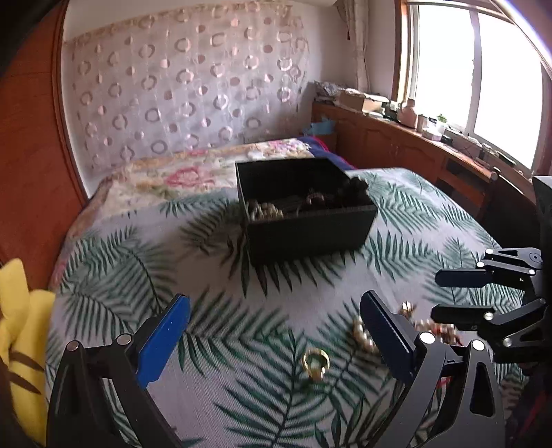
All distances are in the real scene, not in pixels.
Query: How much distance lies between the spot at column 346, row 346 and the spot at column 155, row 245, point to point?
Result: about 226 mm
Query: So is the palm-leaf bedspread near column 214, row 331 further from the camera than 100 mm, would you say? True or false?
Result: true
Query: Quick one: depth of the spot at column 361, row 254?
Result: about 218 mm
